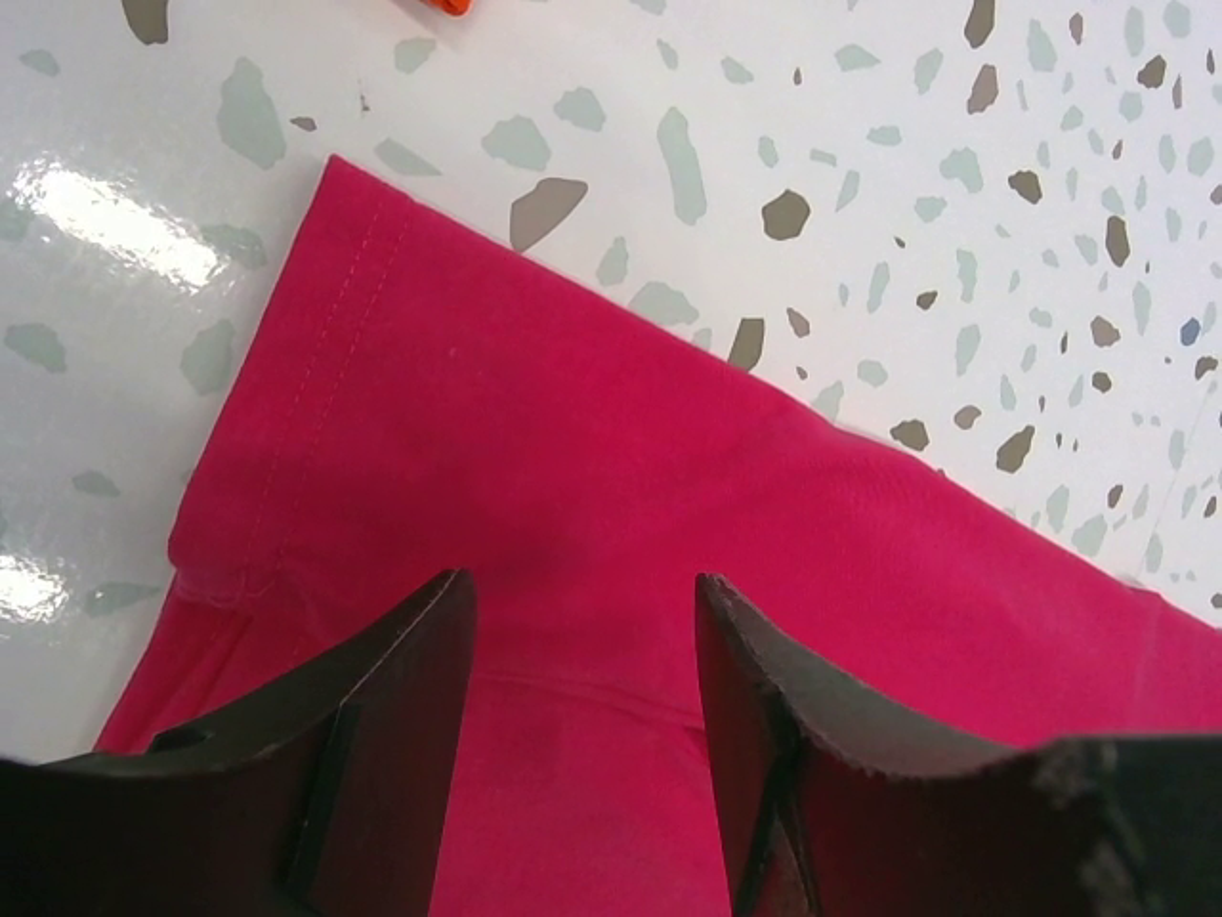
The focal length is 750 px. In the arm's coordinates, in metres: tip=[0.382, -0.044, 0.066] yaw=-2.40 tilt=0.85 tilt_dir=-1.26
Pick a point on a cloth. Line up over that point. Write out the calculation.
Cloth: pixel (443, 405)
Where the gripper would land: (507, 543)
Gap right in the image ≈ -0.016 m
Gap up in the image ≈ 0.035 m
Image right, in the arm's axes = (cos(yaw), sin(yaw)) = (cos(-2.40), sin(-2.40)) = (-0.737, -0.675)
Image up, in the arm's axes = (-sin(yaw), cos(yaw)) = (0.675, -0.737)
Move = gap right * image right + gap up * image up = -0.016 * (-0.737, -0.675) + 0.035 * (0.675, -0.737) = (0.035, -0.015) m
New position = tip + move = (0.382, -0.044) + (0.035, -0.015) = (0.417, -0.059) m
Length of the move = sqrt(0.035^2 + (-0.015)^2) = 0.038 m
Lined up already (within 0.02 m)? 0.038 >= 0.02, so no
